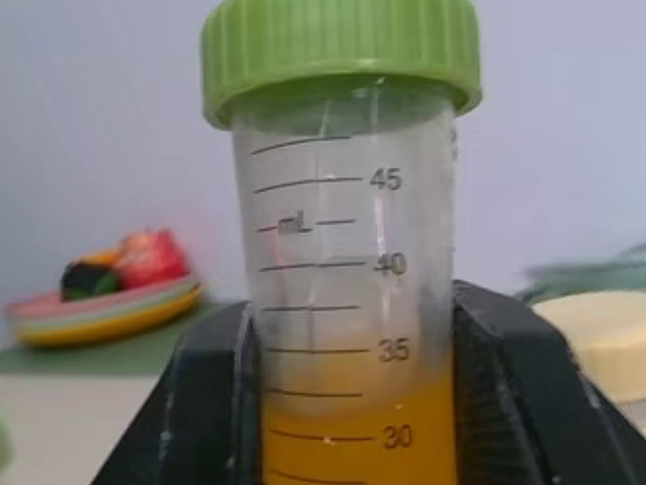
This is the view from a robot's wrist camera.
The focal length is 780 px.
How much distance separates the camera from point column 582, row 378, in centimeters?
7.2 centimeters

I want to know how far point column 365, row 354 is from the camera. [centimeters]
8.3 centimeters

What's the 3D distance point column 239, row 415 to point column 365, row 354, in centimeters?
1.9 centimeters

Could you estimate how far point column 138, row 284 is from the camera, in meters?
0.765 meters

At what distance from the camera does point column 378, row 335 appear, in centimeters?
8.3 centimeters

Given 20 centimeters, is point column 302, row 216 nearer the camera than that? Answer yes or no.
yes

